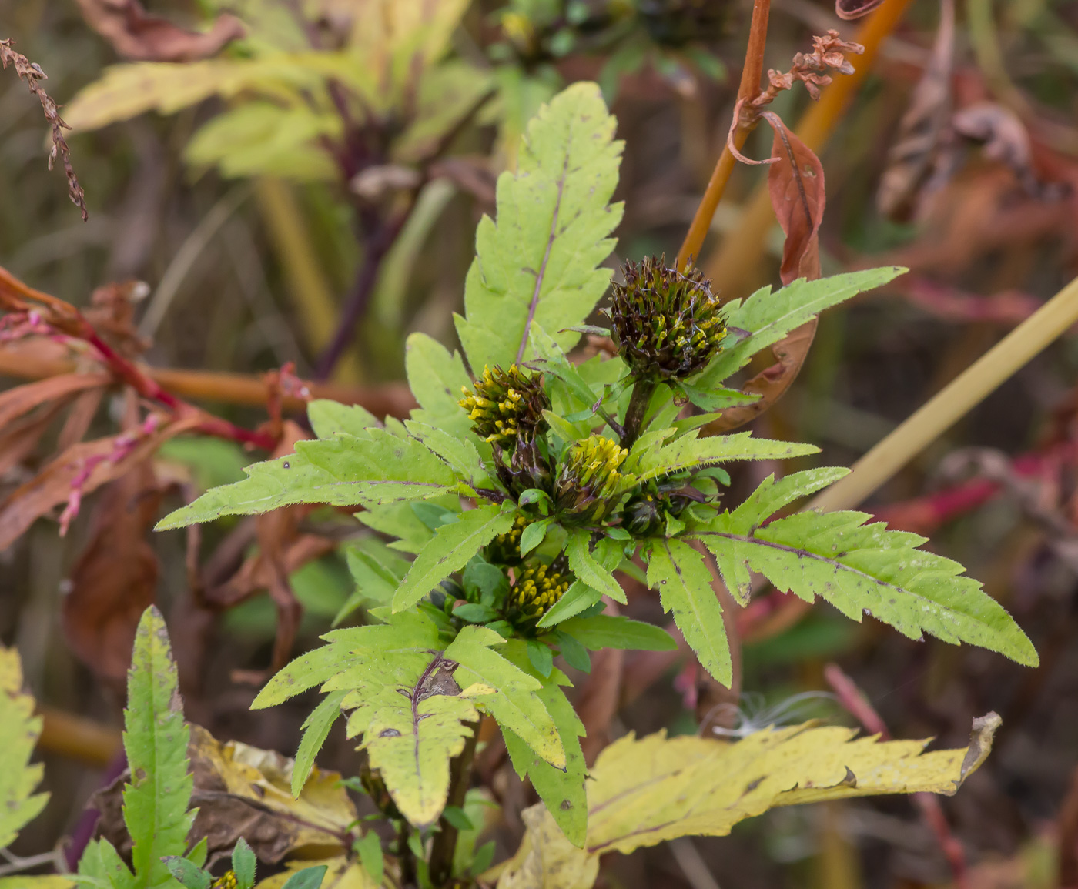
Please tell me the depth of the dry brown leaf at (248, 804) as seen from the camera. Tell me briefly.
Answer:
7.9 inches from the camera.
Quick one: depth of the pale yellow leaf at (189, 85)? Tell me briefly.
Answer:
Estimated at 11.5 inches.
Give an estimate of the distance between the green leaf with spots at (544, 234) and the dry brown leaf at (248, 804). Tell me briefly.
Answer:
Close to 3.6 inches.
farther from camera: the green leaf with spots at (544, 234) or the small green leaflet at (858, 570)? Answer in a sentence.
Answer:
My answer is the green leaf with spots.
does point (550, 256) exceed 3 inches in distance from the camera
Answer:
yes
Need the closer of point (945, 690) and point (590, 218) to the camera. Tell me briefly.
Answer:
Point (590, 218), by the look of it.
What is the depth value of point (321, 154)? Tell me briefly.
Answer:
Depth: 12.8 inches.
